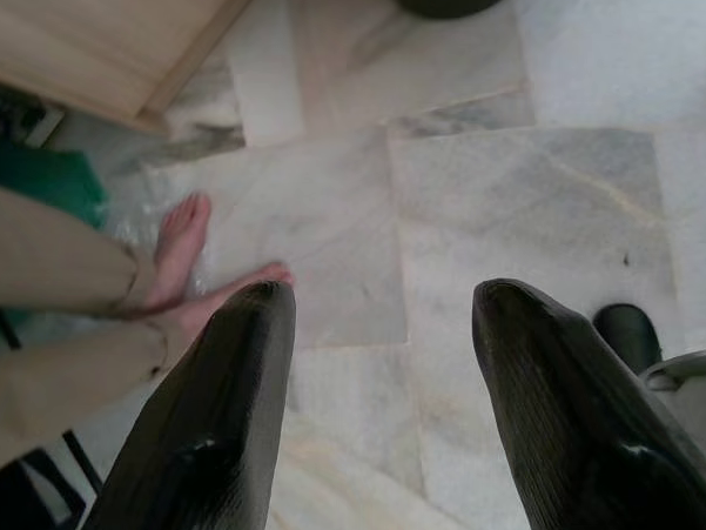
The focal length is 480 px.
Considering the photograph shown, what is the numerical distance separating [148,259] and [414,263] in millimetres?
364

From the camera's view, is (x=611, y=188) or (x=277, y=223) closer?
(x=611, y=188)

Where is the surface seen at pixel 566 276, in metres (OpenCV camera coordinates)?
(0.258, 0.014, 0.576)

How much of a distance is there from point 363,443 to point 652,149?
0.518 m

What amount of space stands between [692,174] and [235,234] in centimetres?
60.3

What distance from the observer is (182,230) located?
0.739 metres

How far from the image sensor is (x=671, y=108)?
54.6 cm

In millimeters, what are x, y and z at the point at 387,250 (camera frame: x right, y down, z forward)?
(47, -19, 655)

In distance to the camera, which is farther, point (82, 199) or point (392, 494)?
point (82, 199)

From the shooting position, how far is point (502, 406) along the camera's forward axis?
0.090 meters

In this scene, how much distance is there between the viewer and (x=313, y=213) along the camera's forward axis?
693 millimetres

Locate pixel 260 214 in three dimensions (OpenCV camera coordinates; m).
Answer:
(-0.141, -0.077, 0.724)

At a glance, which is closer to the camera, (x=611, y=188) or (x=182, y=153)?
(x=611, y=188)

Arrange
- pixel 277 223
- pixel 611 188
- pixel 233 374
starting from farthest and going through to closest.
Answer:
pixel 277 223, pixel 611 188, pixel 233 374

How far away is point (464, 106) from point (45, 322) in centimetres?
80.3

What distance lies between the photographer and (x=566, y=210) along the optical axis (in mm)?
578

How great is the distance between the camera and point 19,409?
0.404 m

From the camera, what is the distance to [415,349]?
2.097 ft

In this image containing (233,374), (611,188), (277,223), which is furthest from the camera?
(277,223)

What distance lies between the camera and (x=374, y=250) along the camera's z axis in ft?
2.167

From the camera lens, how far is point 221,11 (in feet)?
2.173

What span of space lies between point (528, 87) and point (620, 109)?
4.36 inches

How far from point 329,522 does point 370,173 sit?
497mm
